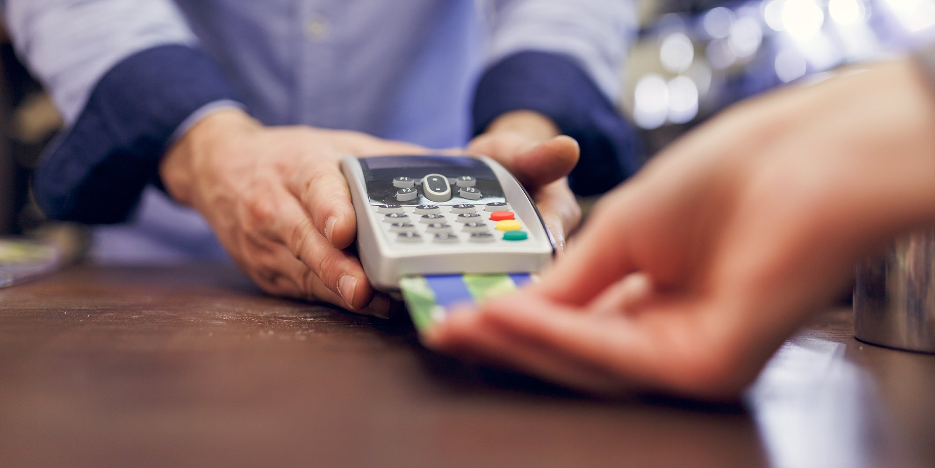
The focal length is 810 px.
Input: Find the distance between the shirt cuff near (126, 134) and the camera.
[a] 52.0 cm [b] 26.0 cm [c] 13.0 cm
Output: a
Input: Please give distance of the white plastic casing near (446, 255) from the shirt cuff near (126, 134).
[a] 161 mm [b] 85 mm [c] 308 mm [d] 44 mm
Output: c
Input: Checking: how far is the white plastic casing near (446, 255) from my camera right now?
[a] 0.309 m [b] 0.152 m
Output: a
